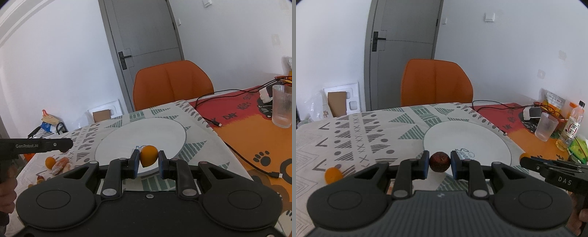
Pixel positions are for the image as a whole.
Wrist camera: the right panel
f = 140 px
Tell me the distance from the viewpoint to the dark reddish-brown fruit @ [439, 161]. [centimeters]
12.8 cm
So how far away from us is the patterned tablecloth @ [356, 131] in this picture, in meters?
0.323 m
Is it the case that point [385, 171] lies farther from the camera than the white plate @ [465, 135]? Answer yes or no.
no
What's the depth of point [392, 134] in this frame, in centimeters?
34.1 cm
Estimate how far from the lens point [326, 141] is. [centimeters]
26.0 cm
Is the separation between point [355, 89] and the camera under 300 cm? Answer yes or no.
yes
